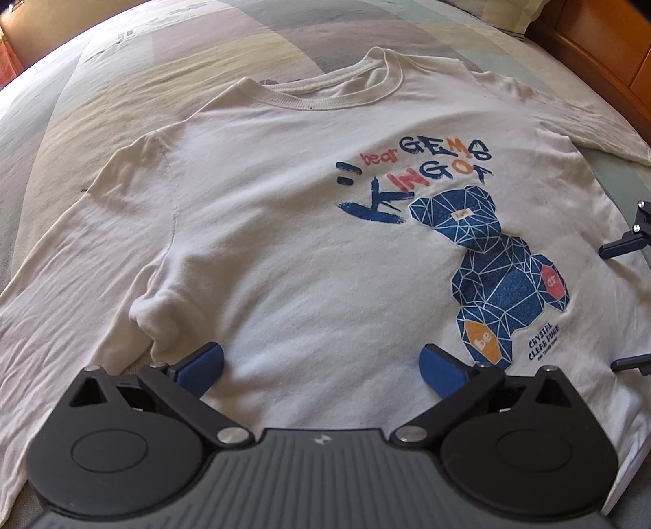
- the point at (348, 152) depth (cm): 20.2
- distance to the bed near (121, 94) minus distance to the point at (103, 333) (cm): 11.3
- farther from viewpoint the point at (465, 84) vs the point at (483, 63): point at (483, 63)
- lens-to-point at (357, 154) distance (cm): 20.1
